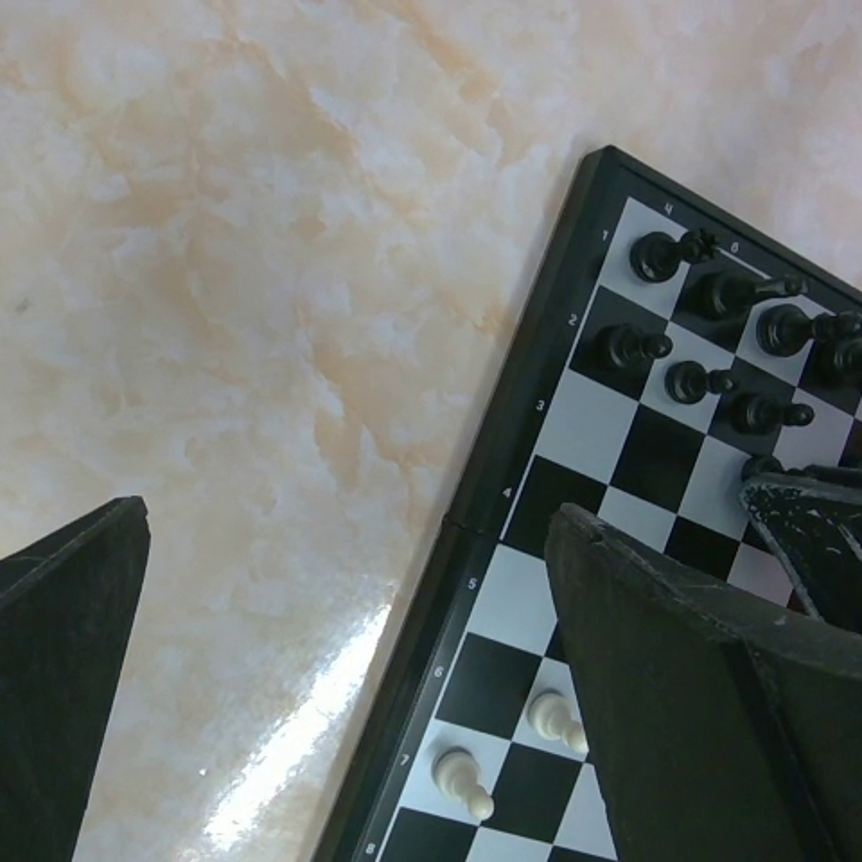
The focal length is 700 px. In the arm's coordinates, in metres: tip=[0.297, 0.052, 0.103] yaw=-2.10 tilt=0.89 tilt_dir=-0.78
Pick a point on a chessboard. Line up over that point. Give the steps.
Chessboard: at (713, 387)
Where the gripper would land: (268, 485)
Offset right in the picture ≈ 0.145 m
Offset up in the picture ≈ 0.033 m
Picture right, in the arm's axes = (cos(yaw), sin(yaw)) = (cos(-2.10), sin(-2.10)) = (-0.505, -0.863)
Picture up, in the arm's axes = (-sin(yaw), cos(yaw)) = (0.863, -0.505)
Move = offset right × picture right + offset up × picture up = 0.145 × (-0.505, -0.863) + 0.033 × (0.863, -0.505) = (-0.045, -0.142) m
Target = tip + move = (0.297, 0.052) + (-0.045, -0.142) = (0.252, -0.090) m
Length of the move = √((-0.045)² + (-0.142)²) = 0.149 m
Lined up before the move (within 0.02 m)? 0.149 ≥ 0.02, so no
